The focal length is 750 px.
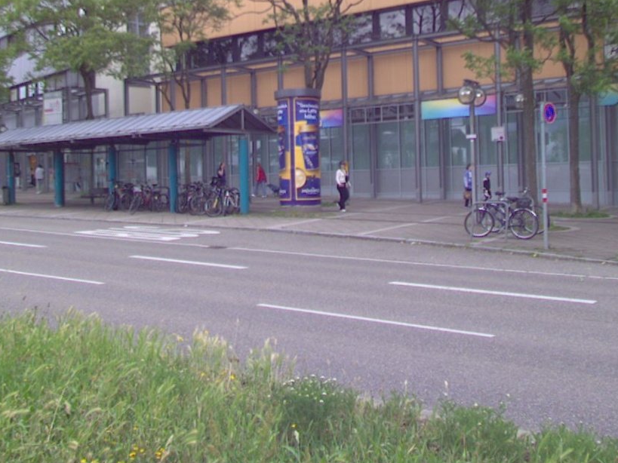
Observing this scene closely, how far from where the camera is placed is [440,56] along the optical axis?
31.1 metres

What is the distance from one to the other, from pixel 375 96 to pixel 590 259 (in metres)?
20.1

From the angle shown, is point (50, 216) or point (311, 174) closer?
point (311, 174)

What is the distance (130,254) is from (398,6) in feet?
67.5

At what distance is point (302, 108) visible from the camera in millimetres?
24941

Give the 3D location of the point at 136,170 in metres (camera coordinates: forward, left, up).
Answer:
(35.02, 8.04, 2.77)

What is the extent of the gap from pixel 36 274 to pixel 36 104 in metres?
37.5

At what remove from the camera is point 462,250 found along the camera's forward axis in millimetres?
16372

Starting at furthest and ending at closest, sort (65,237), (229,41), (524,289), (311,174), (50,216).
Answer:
(229,41)
(50,216)
(311,174)
(65,237)
(524,289)

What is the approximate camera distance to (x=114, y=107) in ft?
144

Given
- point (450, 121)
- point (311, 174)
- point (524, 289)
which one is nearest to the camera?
point (524, 289)

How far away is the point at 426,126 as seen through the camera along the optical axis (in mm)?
32047

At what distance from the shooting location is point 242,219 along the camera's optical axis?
2528 centimetres

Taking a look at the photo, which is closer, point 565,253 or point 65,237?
point 565,253

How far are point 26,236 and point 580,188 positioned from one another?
16.8 m

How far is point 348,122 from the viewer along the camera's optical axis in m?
32.7

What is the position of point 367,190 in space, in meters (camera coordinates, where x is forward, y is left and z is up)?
(33.90, -2.61, 1.81)

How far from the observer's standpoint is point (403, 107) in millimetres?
32044

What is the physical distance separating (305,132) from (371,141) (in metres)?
8.73

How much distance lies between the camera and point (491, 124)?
1084 inches

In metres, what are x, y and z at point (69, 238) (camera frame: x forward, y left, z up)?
(20.48, 6.50, -0.18)

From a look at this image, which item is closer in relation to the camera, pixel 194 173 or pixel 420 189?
pixel 420 189

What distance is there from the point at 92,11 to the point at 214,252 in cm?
2062
